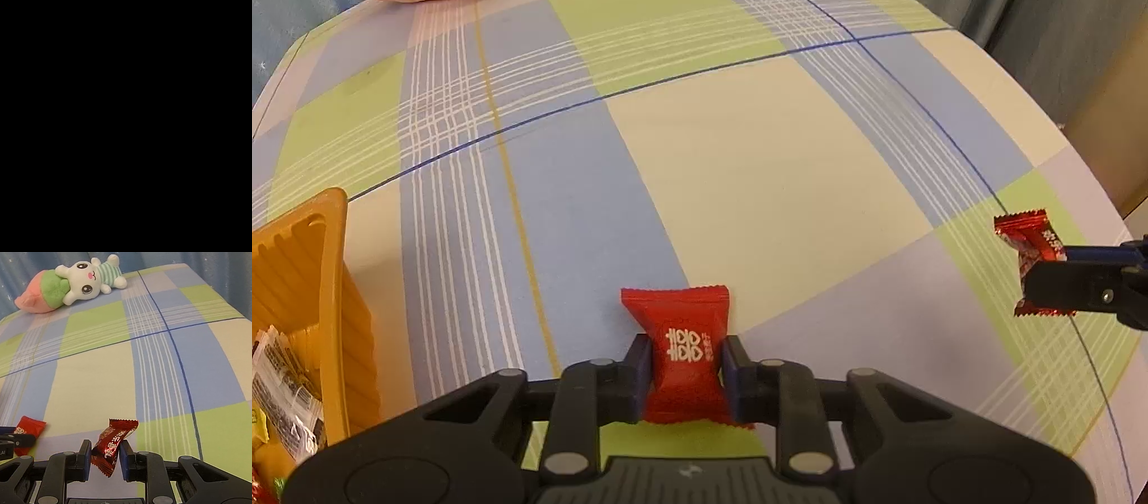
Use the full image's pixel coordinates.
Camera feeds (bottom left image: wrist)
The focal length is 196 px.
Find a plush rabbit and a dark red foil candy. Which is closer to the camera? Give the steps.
Plush rabbit: at (74, 287), depth ≈ 48.0 cm
Dark red foil candy: at (113, 444), depth ≈ 14.0 cm
Depths: 14.0 < 48.0
Closer: dark red foil candy
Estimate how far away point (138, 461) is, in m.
0.098
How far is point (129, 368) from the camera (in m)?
0.304
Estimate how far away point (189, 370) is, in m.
0.262
